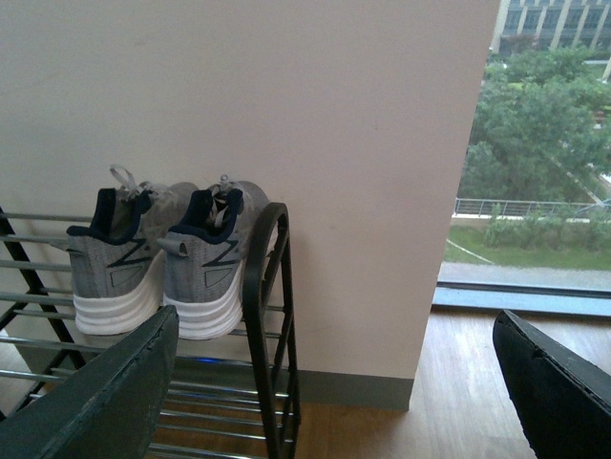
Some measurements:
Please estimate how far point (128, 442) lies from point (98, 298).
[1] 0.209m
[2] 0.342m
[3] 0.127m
2

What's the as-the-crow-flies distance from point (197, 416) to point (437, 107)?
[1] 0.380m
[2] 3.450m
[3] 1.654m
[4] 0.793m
4

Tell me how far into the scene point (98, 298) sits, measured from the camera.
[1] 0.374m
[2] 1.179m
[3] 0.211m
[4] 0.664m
1

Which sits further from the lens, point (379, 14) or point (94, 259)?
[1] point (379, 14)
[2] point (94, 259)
1

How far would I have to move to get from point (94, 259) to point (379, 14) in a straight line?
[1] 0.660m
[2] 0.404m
2

